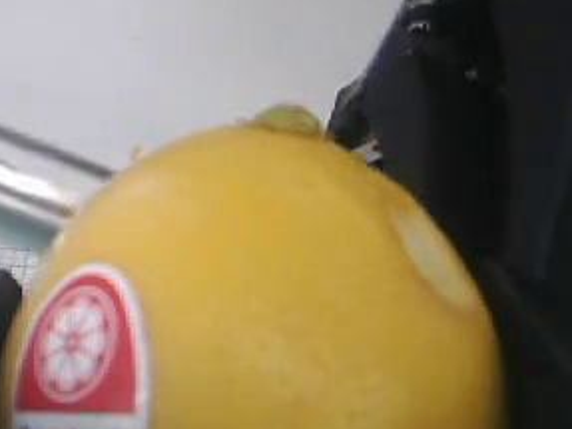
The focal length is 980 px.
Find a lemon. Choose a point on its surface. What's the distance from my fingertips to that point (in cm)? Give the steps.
Where the fingertips would meet: pixel (250, 337), depth ≈ 12.0 cm
Lemon: pixel (260, 380), depth ≈ 8.4 cm
Ahead = object depth − fingertip depth = 8.4 − 12.0 = -3.6 cm
Right of the fingertips ≈ 0.0 cm
Down from the fingertips ≈ -0.6 cm
Total distance = √(ahead² + right² + down²) = √((-3.6)² + 0.0² + (-0.6)²) = 3.6 cm
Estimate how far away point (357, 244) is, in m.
0.093
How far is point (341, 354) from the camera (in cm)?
8.6
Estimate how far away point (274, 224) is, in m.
0.092
